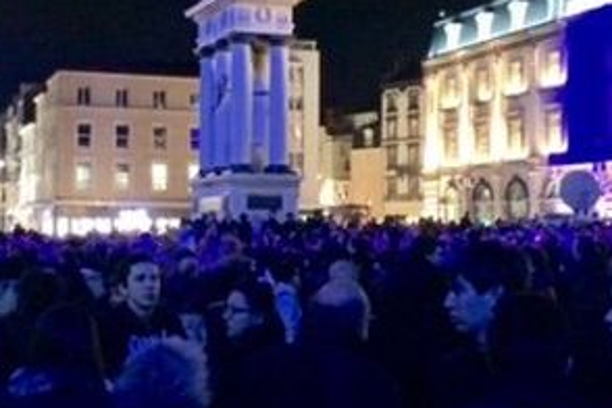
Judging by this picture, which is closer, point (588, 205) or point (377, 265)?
point (377, 265)

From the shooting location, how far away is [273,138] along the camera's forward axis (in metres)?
56.2

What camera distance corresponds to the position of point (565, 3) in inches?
3096

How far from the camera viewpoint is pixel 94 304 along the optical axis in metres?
10.4

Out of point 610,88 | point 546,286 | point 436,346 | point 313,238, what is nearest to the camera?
point 436,346

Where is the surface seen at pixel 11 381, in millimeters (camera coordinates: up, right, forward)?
(-724, -1198, 5706)

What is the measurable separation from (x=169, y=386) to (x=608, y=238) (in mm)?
20834

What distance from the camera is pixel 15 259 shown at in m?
14.2

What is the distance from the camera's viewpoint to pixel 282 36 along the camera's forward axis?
56.0 meters

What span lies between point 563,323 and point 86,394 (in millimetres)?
1780

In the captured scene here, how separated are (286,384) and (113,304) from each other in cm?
548

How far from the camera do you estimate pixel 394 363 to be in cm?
923

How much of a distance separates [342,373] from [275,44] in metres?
51.1

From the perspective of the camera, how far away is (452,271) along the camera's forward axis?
29.3 feet

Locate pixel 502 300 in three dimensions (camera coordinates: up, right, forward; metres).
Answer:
(-0.36, 0.73, 5.29)

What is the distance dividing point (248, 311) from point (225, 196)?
152 feet

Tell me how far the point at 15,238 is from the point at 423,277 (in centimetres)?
2023

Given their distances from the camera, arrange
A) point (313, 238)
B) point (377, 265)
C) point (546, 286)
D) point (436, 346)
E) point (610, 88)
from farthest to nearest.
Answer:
point (610, 88) → point (313, 238) → point (377, 265) → point (546, 286) → point (436, 346)

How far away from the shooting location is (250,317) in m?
8.58

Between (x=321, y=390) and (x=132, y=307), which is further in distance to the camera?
(x=132, y=307)

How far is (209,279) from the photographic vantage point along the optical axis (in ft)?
34.7

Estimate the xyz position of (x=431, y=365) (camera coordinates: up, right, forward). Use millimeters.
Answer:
(-919, 716, 8108)

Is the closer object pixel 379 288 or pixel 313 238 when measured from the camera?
pixel 379 288
